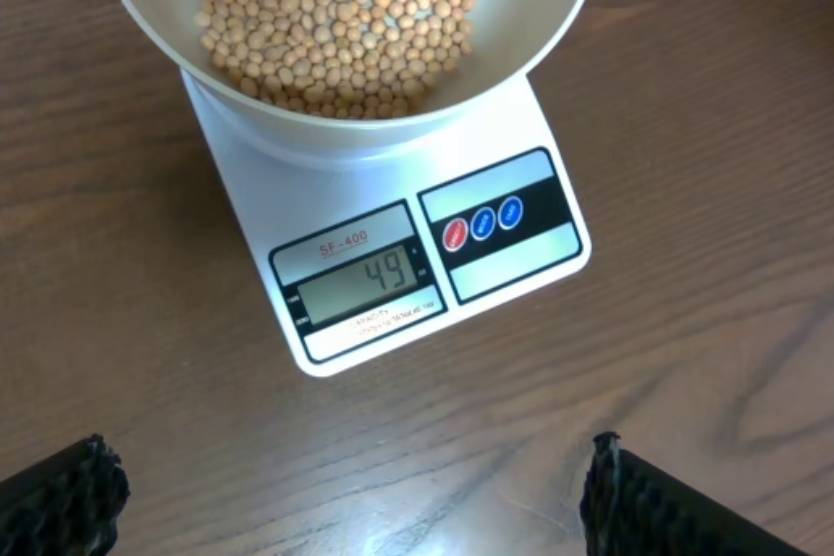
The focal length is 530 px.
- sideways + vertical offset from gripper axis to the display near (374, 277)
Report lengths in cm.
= right: 0.8 and down: 2.9
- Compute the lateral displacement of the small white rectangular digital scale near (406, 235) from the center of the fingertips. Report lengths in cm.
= right: 2.3
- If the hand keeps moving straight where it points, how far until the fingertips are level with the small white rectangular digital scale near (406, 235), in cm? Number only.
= 16.1
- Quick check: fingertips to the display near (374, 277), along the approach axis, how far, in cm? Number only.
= 15.1
